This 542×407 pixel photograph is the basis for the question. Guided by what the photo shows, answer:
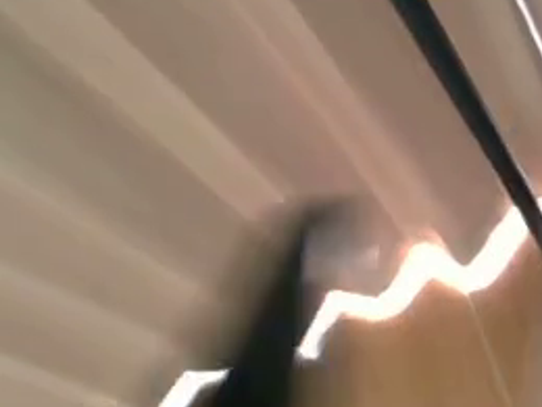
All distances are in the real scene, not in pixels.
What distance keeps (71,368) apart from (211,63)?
0.631 metres

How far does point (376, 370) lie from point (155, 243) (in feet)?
1.359

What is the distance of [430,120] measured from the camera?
829 millimetres

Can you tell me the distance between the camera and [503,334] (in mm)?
977

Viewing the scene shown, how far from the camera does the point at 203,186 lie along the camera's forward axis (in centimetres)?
87.0

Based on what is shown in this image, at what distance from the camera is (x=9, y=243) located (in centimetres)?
91.5

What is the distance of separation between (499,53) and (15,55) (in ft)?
1.633

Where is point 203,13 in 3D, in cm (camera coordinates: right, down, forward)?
(-6.1, -18.6, 70.7)

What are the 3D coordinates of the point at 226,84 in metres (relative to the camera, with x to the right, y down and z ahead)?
(-0.043, -0.128, 0.768)

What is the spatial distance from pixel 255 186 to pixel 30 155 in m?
0.250

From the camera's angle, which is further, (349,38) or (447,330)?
(447,330)

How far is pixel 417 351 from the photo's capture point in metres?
1.057

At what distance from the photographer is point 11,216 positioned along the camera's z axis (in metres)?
0.874

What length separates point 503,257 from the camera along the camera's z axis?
103.4 centimetres

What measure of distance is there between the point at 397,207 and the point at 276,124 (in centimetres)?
22.6

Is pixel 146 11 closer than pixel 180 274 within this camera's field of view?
Yes

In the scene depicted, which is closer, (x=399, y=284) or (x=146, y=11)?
(x=146, y=11)

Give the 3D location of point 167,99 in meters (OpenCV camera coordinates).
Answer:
(-0.104, -0.111, 0.773)

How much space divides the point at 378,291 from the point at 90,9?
24.09 inches

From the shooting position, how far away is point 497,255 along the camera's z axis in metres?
1.041

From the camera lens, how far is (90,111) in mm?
779
